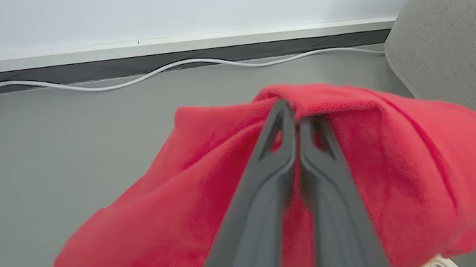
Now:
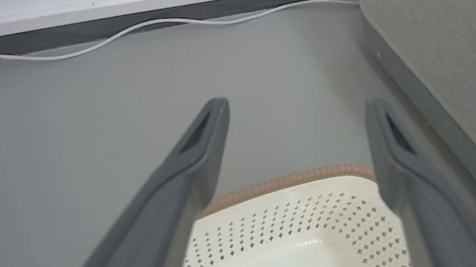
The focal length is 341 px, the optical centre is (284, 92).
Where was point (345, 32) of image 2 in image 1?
[369, 80]
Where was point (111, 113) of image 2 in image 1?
[145, 145]
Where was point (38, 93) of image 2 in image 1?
[79, 121]
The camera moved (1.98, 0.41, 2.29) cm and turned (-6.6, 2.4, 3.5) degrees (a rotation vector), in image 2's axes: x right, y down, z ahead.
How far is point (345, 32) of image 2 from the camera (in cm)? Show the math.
Match in image 1: (369, 80)
Lens distortion: small
With the camera's turn undone = (369, 80) rotated by (6.6, -2.4, -3.5) degrees = (353, 36)
Shift in x = 353 − 345 = 8 px, too small to triangulate
Estimated depth ≈ 65.1 cm
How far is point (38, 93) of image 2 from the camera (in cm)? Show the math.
Match in image 1: (79, 121)
Lens distortion: too large to triangulate
Estimated depth ≈ 45.7 cm
